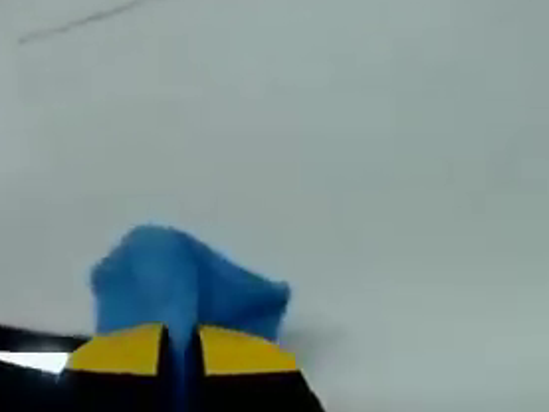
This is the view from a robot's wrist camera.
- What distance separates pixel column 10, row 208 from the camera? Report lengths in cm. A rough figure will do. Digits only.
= 27
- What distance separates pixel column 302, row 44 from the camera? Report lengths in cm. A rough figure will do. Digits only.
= 30
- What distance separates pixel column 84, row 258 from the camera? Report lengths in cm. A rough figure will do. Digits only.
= 24
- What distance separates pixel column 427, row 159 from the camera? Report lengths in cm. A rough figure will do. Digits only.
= 23
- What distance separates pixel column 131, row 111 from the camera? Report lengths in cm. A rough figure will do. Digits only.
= 30
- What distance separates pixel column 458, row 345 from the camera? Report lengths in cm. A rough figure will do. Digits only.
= 17
